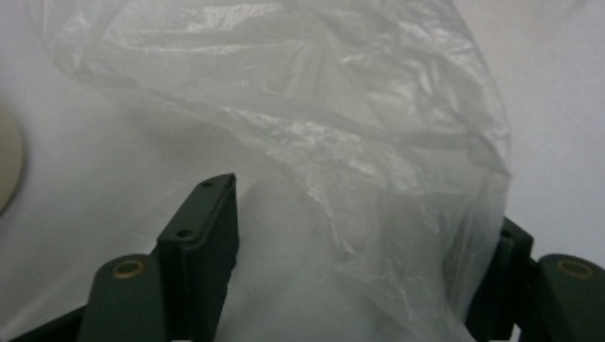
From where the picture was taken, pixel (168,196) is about 11 cm away.
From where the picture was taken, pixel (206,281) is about 7 cm away.
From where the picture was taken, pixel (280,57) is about 11 cm away.
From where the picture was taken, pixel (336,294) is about 10 cm away.
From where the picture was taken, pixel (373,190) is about 10 cm away.
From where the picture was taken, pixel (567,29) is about 14 cm away.
